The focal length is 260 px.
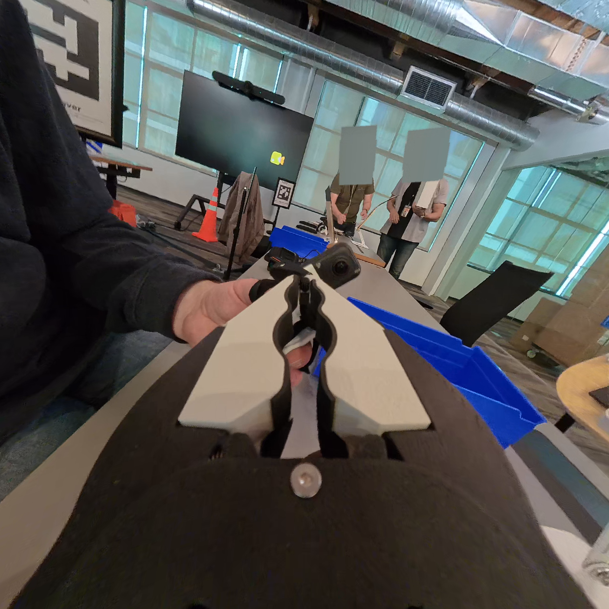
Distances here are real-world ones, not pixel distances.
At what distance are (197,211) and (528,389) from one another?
18.226ft

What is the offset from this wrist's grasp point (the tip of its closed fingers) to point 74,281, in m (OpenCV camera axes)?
(-0.278, -0.013, 0.156)

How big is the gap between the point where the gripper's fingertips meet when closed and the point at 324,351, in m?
0.25

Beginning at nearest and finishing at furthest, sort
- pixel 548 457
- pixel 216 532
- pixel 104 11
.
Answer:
pixel 216 532, pixel 548 457, pixel 104 11

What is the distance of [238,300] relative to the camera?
0.844 ft

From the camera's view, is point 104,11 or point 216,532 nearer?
point 216,532

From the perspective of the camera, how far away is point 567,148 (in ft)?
10.64

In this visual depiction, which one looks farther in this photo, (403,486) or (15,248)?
(15,248)

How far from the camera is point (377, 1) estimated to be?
7.593ft

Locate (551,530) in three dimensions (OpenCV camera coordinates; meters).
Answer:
(0.287, 0.262, 0.297)

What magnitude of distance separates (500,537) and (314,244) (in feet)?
4.21

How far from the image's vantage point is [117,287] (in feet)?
1.02

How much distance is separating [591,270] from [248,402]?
4435mm

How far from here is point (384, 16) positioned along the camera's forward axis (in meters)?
2.46

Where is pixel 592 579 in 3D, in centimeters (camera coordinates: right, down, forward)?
(28.6, 27.4, 25.4)

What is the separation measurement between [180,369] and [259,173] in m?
3.89

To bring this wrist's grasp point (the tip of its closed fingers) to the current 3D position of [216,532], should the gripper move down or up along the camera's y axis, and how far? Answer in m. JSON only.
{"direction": "down", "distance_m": 0.053}

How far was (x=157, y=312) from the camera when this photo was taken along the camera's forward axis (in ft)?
0.99

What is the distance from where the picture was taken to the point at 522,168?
3.92 m

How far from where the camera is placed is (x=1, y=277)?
0.22 metres

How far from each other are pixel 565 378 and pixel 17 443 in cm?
54.8

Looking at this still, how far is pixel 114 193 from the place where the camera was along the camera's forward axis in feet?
9.10

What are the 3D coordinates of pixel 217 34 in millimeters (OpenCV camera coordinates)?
(-1360, -4225, 3992)

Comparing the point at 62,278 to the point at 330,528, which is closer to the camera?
the point at 330,528

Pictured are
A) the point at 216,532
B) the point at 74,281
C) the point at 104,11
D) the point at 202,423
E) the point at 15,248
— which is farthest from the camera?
the point at 104,11

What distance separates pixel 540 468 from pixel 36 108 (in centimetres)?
78.8

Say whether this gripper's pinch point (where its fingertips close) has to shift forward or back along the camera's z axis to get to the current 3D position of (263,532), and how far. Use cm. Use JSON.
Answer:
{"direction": "back", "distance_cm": 11.0}
